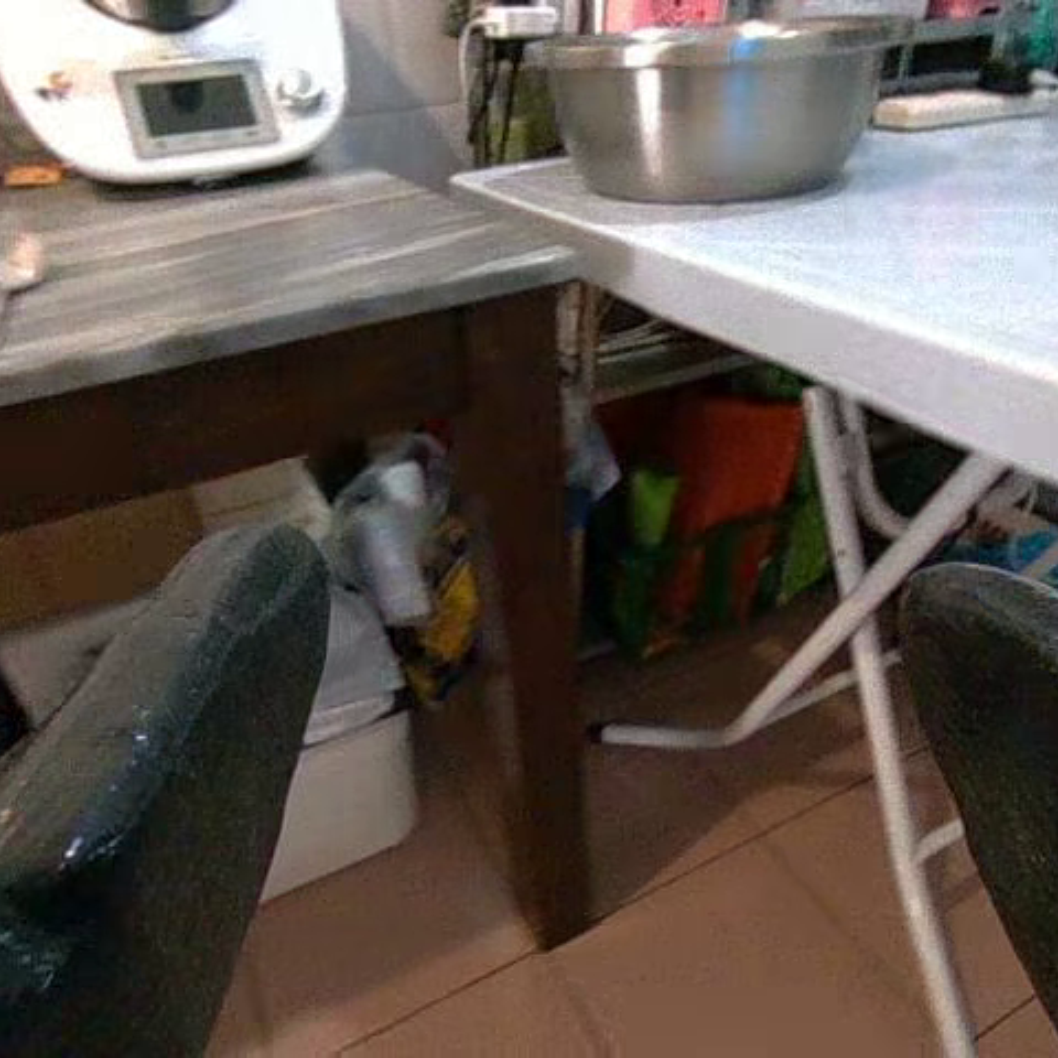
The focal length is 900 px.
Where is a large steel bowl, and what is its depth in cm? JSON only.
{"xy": [708, 106], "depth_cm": 59.6}
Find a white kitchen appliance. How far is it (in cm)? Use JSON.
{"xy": [159, 78], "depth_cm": 77.1}
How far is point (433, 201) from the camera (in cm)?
68.9
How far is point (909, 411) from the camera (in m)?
0.401
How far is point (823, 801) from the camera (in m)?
1.062
